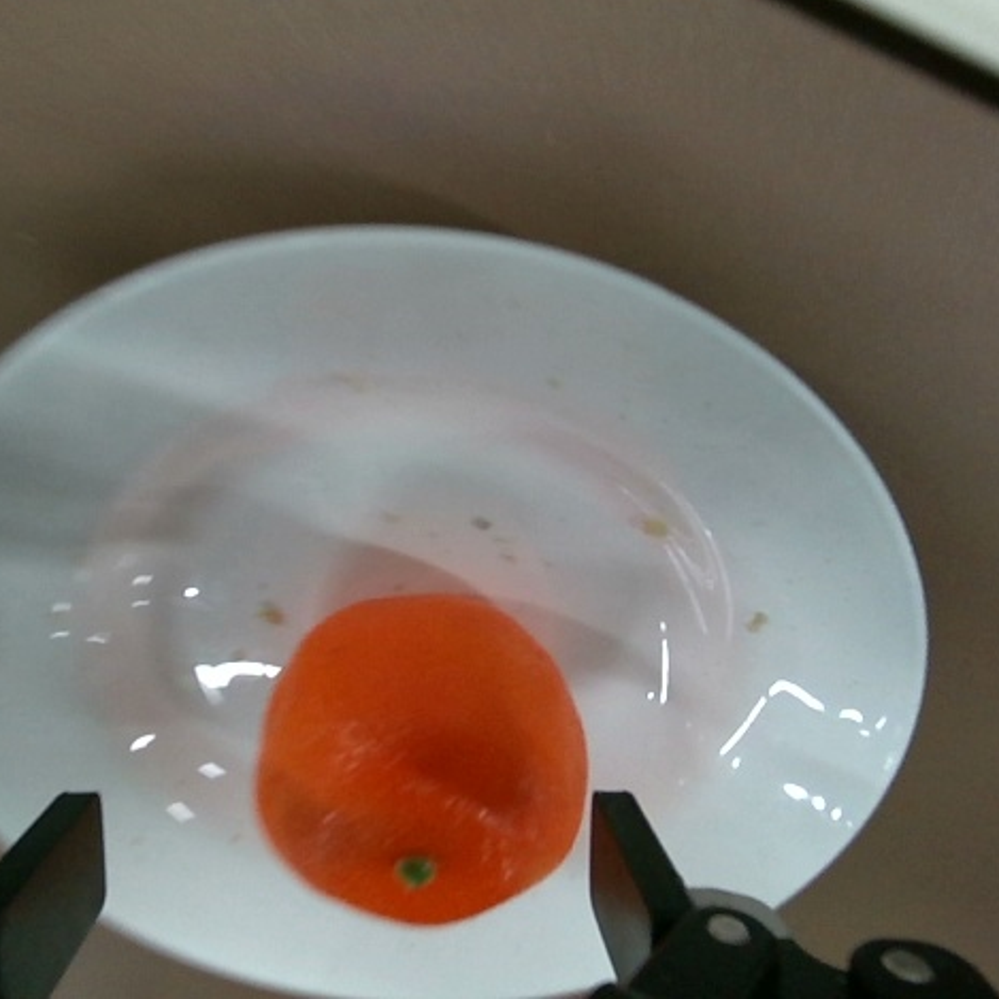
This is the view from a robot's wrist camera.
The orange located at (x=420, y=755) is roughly 0.074 m across.
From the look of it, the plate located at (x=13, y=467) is 0.177 m from the camera.
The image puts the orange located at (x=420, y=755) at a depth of 0.167 m.
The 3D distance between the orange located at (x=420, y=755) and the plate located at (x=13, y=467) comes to 0.106 m.
